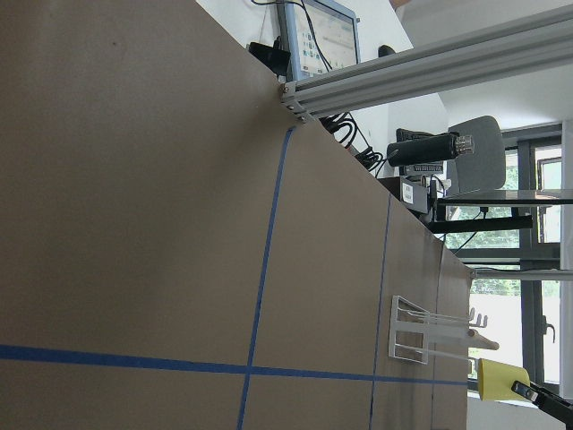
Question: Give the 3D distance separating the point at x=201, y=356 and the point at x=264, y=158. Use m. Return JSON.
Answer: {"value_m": 0.270}

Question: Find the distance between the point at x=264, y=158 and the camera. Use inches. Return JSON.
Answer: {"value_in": 22.7}

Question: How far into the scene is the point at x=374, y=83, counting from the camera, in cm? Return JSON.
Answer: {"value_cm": 53.7}

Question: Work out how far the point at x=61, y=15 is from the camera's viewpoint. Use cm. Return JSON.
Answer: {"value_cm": 35.6}

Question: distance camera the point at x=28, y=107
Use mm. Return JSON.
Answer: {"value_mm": 332}

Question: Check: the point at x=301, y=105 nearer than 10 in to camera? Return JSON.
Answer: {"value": false}

